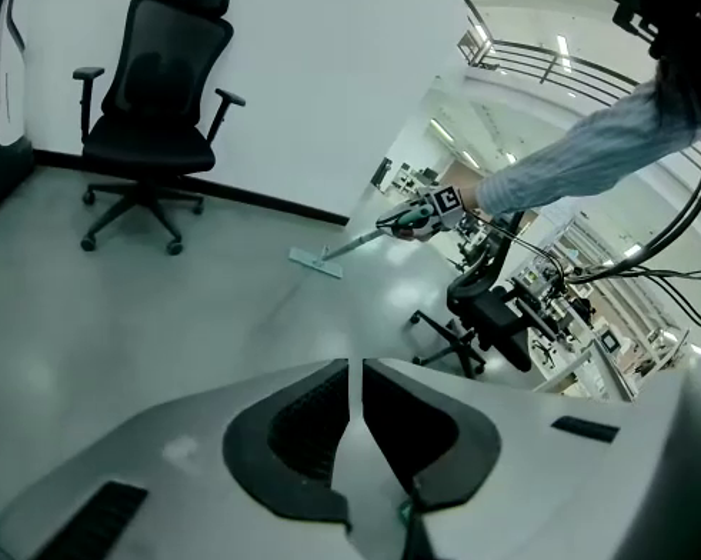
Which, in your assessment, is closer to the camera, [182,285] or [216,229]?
[182,285]

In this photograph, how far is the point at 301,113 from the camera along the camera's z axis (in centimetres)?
105.9

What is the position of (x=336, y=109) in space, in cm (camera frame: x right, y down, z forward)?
(-9.0, -106.3, 110.8)

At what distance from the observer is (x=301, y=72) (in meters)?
0.865

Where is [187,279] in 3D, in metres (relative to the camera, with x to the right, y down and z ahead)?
(-0.666, 0.010, 0.766)

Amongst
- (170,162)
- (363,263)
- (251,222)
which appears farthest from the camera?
(363,263)

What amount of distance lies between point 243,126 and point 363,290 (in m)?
1.243

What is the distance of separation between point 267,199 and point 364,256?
87.3cm

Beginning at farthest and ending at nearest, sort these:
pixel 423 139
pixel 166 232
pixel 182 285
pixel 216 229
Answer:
1. pixel 423 139
2. pixel 216 229
3. pixel 166 232
4. pixel 182 285

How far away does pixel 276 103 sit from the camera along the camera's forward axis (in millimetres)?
955

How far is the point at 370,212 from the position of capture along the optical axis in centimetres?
273.8

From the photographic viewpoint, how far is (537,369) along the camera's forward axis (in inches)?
71.31

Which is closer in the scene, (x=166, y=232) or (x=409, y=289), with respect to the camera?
(x=166, y=232)

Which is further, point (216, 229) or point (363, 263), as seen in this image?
point (363, 263)

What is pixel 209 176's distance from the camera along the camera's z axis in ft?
3.663

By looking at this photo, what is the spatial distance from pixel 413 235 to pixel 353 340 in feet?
2.404

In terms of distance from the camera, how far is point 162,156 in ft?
1.733

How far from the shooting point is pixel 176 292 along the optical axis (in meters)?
0.699

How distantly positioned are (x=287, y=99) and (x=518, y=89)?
2.970 meters

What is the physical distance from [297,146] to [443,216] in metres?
1.221

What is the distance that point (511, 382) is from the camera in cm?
138.5

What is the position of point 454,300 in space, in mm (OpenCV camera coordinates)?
(523, 111, 1032)

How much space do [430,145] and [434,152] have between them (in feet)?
0.839
